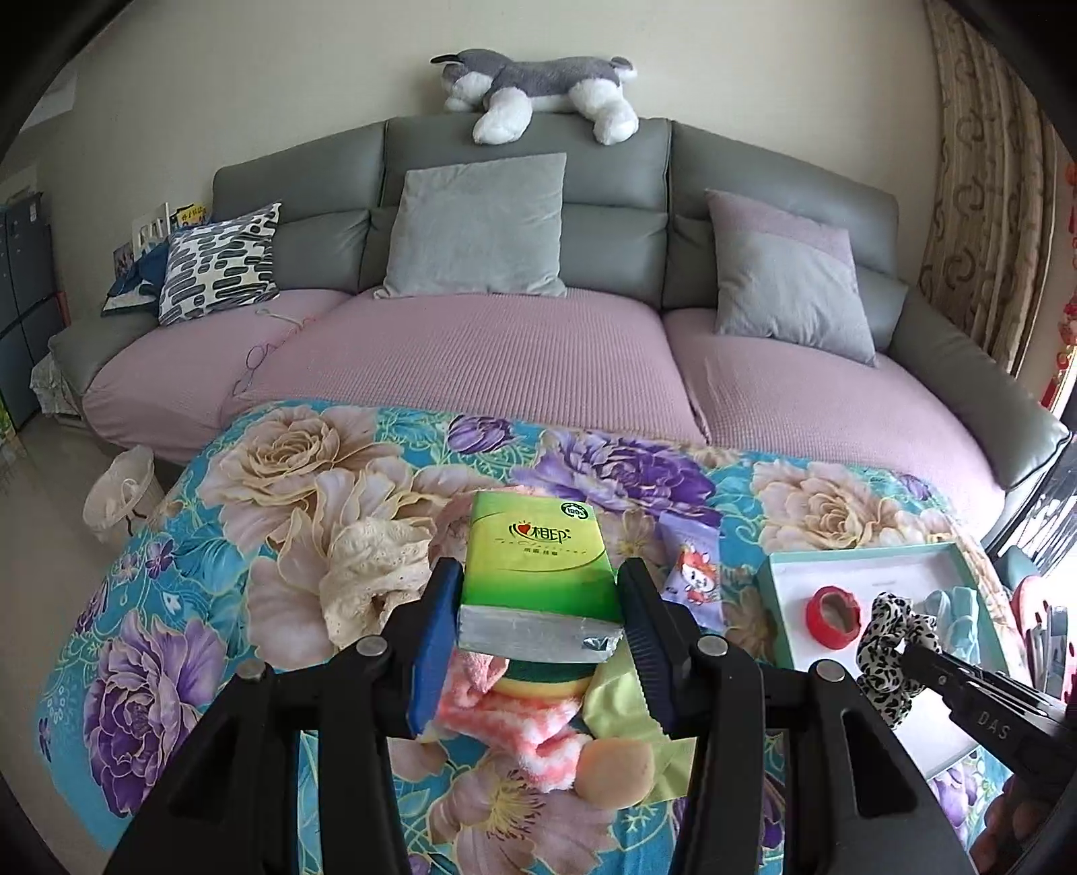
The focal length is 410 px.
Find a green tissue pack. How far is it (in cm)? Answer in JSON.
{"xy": [540, 587], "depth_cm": 10.8}
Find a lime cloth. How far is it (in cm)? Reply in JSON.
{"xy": [614, 706], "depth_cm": 22.6}
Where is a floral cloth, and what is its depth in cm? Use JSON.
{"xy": [215, 584], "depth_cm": 27.0}
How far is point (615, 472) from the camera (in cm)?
40.8
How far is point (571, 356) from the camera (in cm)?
59.8
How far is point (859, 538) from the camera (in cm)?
34.0
